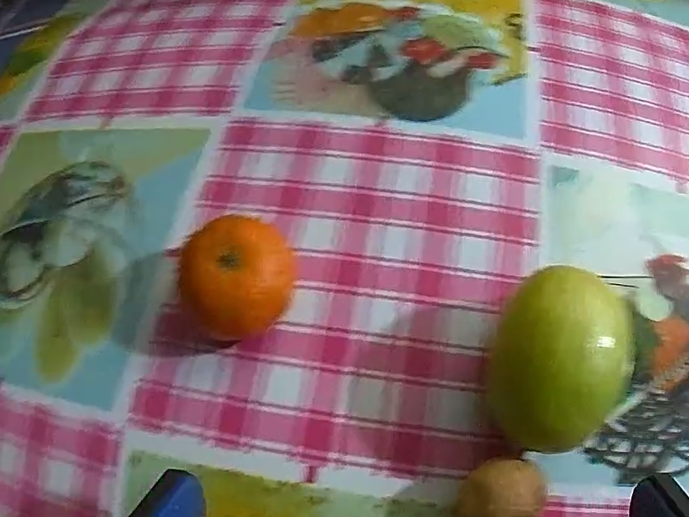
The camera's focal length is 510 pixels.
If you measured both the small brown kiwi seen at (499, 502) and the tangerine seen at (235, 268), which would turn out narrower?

small brown kiwi

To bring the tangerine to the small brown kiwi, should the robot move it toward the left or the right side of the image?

right

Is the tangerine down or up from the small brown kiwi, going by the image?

up

